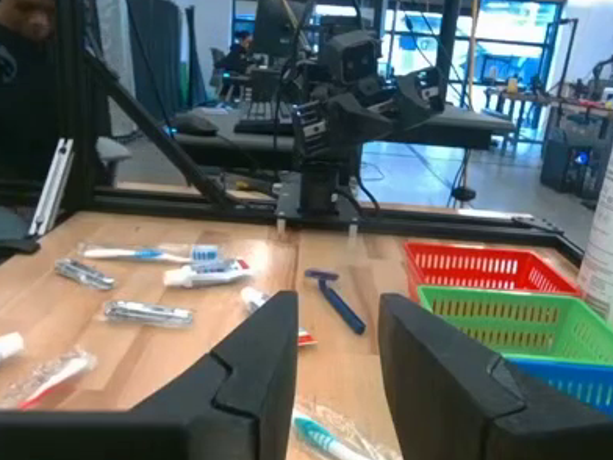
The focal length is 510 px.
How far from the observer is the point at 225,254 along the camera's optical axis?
2.111ft

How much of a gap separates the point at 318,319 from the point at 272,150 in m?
0.625

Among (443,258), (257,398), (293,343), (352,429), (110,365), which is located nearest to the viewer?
(257,398)

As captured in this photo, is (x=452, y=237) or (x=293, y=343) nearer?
(x=293, y=343)

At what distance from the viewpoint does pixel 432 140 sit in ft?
3.659

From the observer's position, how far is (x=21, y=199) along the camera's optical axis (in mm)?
753

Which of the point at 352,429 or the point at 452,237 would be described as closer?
the point at 352,429

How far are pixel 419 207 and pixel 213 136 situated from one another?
18.39 inches

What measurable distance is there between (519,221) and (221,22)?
4.389 m

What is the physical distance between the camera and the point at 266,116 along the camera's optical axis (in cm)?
122.1

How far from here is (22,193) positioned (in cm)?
75.9

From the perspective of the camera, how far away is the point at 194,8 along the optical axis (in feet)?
15.090

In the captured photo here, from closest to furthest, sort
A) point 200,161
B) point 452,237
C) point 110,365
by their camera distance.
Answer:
1. point 110,365
2. point 452,237
3. point 200,161

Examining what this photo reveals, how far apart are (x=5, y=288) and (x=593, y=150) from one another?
4858mm

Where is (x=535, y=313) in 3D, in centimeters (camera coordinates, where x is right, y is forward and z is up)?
(21.0, 46.6, -7.7)

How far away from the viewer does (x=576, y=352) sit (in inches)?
17.44

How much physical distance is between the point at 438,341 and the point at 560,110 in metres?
5.155

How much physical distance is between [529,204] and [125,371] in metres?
4.104

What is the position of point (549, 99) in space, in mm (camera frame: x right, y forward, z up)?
(2174, 4525, 1167)

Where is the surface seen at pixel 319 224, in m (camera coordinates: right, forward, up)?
(0.019, 0.751, 0.008)

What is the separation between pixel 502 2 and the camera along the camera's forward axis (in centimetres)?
460.6

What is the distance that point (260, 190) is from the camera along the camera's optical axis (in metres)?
0.952

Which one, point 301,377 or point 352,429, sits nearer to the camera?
point 352,429
